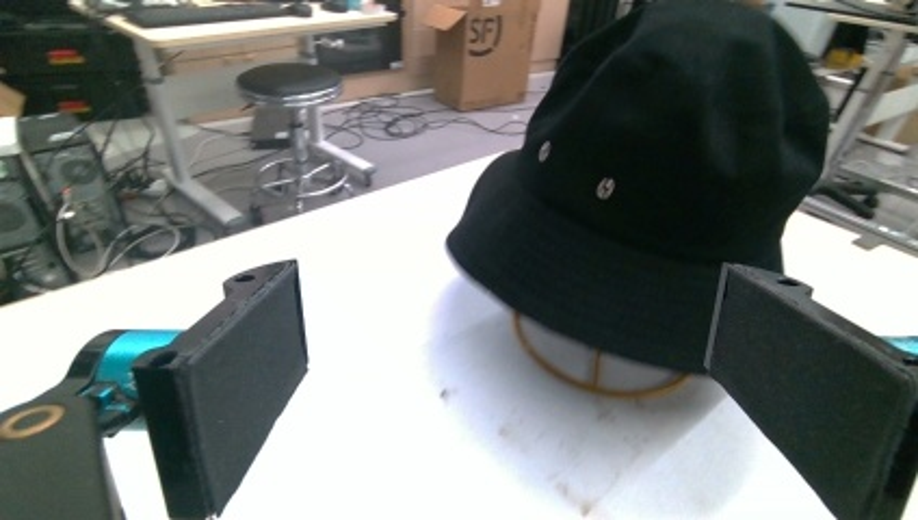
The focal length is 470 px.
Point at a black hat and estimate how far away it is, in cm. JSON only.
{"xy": [648, 189], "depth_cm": 25.3}
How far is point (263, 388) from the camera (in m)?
0.080
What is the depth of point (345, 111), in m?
2.569
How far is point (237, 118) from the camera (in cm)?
237.8
